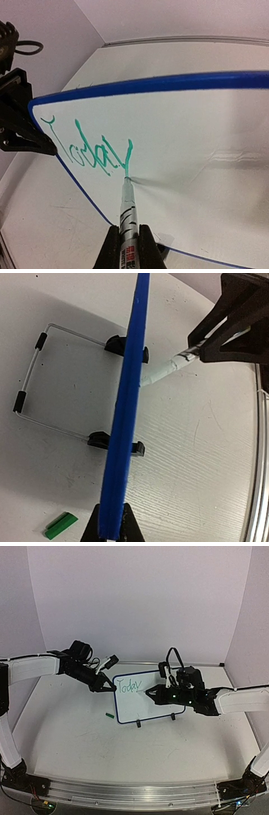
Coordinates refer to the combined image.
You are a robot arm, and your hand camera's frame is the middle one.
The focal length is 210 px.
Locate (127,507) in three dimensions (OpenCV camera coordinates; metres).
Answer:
(-0.002, 0.044, 0.087)

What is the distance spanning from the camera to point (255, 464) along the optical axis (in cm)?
38.2

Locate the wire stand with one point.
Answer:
(54,387)

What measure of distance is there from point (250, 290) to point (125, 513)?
18.8cm

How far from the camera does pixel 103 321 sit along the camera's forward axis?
35.9cm

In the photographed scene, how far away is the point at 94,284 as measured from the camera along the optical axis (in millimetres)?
394

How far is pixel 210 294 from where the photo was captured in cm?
58.8

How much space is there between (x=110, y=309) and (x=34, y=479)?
323 mm

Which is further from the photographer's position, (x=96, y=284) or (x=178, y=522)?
(x=96, y=284)

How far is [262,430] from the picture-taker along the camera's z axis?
422mm

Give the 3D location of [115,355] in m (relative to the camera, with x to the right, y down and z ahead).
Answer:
(-0.030, -0.083, 0.338)

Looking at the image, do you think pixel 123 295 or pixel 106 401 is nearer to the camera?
pixel 106 401

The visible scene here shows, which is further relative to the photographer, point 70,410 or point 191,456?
point 191,456

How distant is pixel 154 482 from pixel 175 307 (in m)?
0.40

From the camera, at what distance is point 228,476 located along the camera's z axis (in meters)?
0.34

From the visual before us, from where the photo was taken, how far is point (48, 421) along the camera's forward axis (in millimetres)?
255

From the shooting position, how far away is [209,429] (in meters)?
0.36

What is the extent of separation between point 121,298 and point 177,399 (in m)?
0.24
